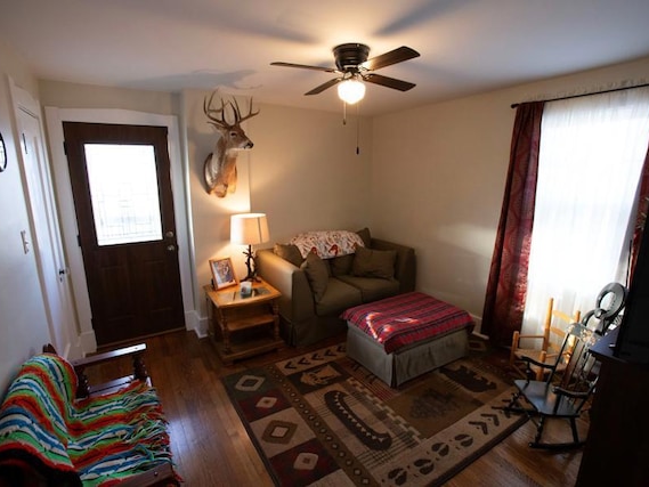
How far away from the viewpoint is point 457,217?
136 inches

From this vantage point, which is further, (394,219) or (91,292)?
(394,219)

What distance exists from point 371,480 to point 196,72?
9.81ft

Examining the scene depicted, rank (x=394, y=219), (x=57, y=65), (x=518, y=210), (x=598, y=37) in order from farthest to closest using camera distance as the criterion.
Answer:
(x=394, y=219) > (x=518, y=210) > (x=57, y=65) > (x=598, y=37)

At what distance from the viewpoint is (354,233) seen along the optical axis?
4.27 meters

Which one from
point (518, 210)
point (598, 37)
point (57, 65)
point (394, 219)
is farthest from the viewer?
point (394, 219)

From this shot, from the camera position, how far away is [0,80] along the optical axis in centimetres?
179

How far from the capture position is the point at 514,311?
3011 mm

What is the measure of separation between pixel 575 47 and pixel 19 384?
338 cm

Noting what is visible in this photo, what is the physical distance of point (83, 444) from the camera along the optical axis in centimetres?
153

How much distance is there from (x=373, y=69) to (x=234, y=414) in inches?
97.3

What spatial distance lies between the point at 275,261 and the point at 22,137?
211 centimetres

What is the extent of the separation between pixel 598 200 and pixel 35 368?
3659 millimetres

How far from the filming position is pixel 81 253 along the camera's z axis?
9.90 feet

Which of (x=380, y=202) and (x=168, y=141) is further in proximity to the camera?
(x=380, y=202)

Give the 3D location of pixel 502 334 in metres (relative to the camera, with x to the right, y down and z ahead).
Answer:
(1.73, 0.89, 3.12)

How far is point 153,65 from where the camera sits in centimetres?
232

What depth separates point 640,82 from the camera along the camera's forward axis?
215 cm

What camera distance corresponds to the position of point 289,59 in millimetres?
2192

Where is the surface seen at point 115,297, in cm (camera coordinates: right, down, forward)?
(-207, 53, 323)

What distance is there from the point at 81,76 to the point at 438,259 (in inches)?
149

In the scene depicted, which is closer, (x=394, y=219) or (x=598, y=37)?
(x=598, y=37)

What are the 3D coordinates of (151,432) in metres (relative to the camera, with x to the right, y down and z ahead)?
(-0.84, 0.92, 1.57)
